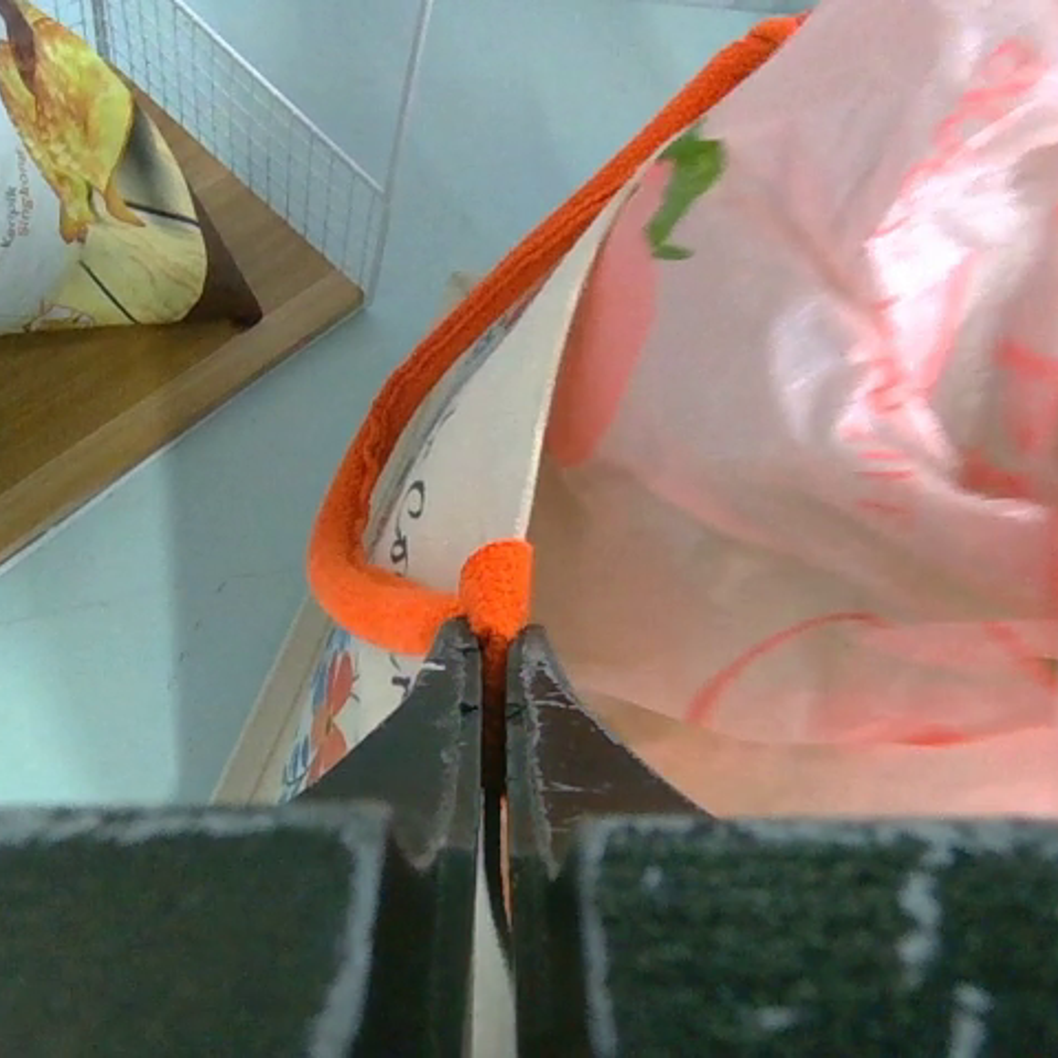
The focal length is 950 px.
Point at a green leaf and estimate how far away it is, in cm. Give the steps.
Pixel: (695, 153)
Endpoints: (655, 257), (701, 137)
Apparent size = √((701 − 655)² + (257 − 137)²) = 129 px
Physical size ≈ 2.4 cm
Distance from the camera = focal length × physical size ÷ apparent size = 950 × 2.4 ÷ 129 = 17.7 cm
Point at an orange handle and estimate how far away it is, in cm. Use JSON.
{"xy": [391, 611], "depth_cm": 15.5}
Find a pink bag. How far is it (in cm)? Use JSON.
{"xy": [1021, 208], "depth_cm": 17.2}
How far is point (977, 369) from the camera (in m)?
0.174
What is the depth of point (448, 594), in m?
0.153
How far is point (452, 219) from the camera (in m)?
0.526
